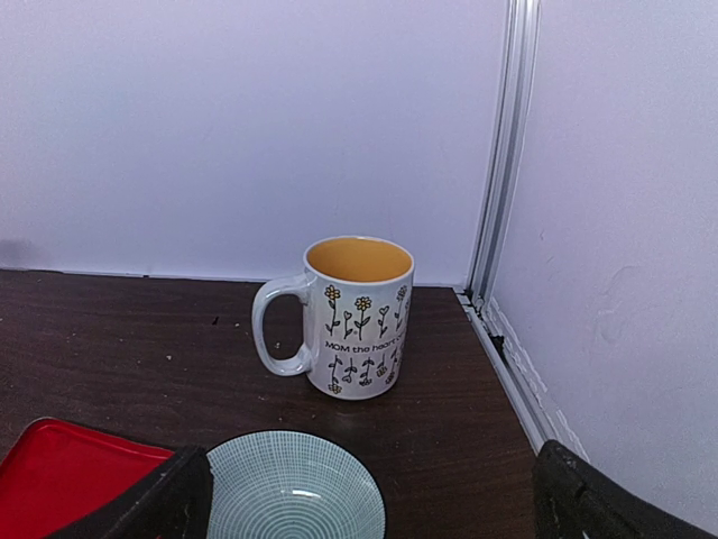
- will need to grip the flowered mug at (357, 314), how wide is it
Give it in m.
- roughly 0.123 m
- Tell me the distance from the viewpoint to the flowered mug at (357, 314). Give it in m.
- roughly 0.278 m
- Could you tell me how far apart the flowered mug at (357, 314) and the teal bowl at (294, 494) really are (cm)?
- roughly 13.4 cm
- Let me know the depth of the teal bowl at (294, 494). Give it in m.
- roughly 0.204 m
